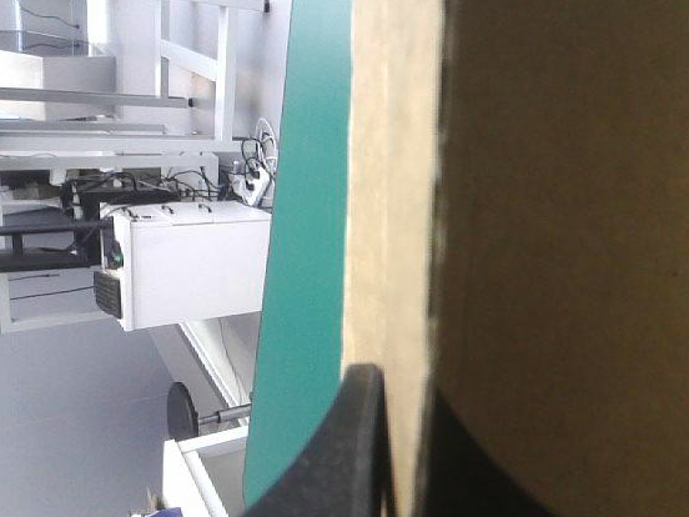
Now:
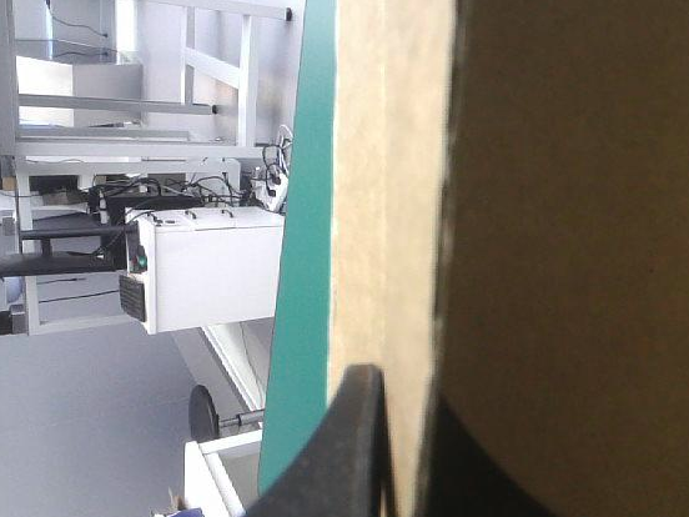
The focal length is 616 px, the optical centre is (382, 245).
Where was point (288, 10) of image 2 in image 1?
[267, 2]
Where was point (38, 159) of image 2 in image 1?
[7, 153]
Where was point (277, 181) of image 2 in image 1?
[256, 175]
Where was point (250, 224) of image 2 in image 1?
[229, 218]
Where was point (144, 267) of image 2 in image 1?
[119, 263]
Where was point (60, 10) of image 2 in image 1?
[29, 1]
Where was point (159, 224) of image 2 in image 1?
[135, 219]
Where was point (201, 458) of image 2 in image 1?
[180, 457]
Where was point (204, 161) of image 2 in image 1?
[180, 155]
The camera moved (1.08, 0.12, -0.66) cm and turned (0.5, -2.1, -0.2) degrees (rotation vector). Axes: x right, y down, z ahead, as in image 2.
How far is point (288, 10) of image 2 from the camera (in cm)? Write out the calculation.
Match in image 1: (267, 2)
Lens distortion: small
Corrected for the turn = (267, 2) rotated by (-0.5, 2.1, 0.2) degrees = (291, 9)
Disparity in x = 291 - 288 = 3 px, too small to triangulate
Estimated depth ≈ 256.3 cm
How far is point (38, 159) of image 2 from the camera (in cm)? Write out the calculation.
Match in image 1: (7, 153)
Lens distortion: small
Corrected for the turn = (7, 153) rotated by (-0.5, 2.1, 0.2) degrees = (38, 159)
Disparity in x = 38 - 38 = 0 px, too small to triangulate
Estimated depth ≈ 260.4 cm
